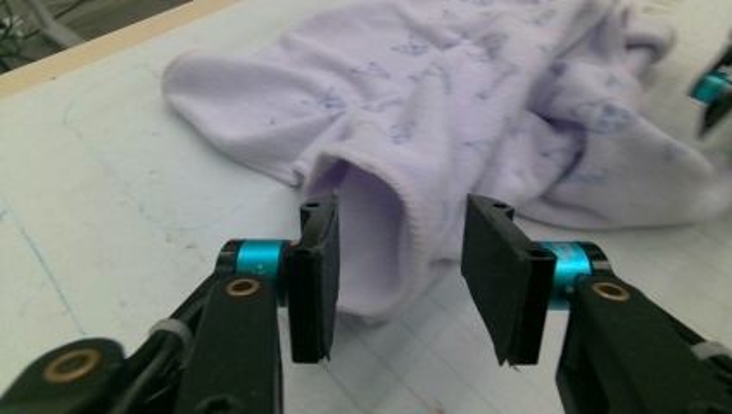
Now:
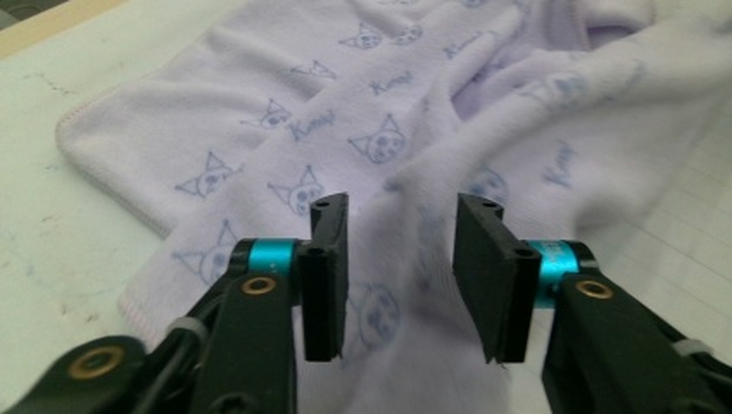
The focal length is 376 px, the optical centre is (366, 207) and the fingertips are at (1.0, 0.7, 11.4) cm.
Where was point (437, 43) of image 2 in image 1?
[480, 53]
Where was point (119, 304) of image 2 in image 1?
[213, 238]
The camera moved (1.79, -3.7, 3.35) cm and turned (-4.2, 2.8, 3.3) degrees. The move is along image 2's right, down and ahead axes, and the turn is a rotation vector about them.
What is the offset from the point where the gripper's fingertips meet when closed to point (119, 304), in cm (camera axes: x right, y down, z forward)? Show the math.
Same point in image 1: (213, 238)
Lens distortion: small
Corrected for the turn = (213, 238) rotated by (4.2, -2.8, -3.3) degrees = (193, 220)
Parallax in y = 220 - 304 = -84 px
Pixels from centre = 220 - 207 = 13 px
Depth = (focal length · move down - pixels from centre · move ahead) / parallax = (376 · (-3.7) - 13 · 3.35) / (-84) = (-1391.2 - 43.55) / (-84) = -1434.75 / (-84) = 17.1 cm
Right of the camera ≈ -11.4 cm
Down from the camera ≈ 4.5 cm
Offset = (right, down, depth) - fingertips = (-11.4, 4.5, 17.1) - (1.0, 0.7, 11.4) = (-12.4, 3.8, 5.7) cm
Would the fingertips close on that exact spot? no
